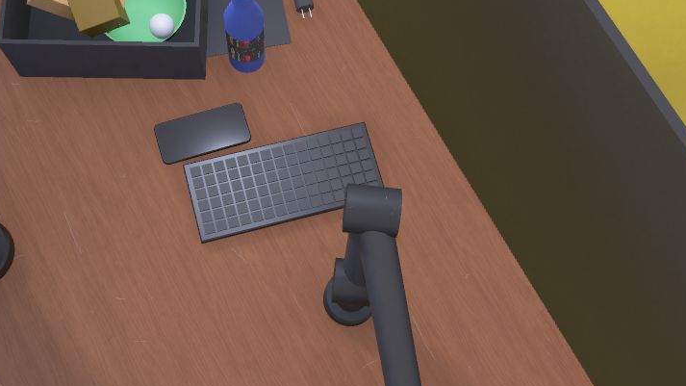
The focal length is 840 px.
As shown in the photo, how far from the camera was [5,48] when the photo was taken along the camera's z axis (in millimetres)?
1267

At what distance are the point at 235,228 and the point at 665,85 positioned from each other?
1.565 m

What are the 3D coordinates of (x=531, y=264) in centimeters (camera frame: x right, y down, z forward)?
(45.3, 17.1, 203.2)

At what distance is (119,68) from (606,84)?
2.570 ft

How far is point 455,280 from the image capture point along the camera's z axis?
52.05 inches

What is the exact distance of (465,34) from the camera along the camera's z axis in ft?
5.786

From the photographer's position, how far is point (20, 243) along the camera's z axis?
128.9 centimetres

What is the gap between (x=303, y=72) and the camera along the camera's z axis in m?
1.404

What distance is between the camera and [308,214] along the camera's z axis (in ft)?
4.335

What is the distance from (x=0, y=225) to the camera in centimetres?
126.1

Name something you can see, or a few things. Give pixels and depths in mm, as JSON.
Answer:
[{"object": "plug", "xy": [303, 2], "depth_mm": 1413}, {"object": "keyboard", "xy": [279, 181], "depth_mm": 1333}, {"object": "phone", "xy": [202, 133], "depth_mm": 1352}]

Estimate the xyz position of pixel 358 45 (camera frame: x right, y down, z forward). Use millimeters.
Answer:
(26, -249, 1425)

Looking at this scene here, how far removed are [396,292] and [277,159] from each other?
36.9 cm

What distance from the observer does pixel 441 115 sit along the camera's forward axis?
2.112 meters

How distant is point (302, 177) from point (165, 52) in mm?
286
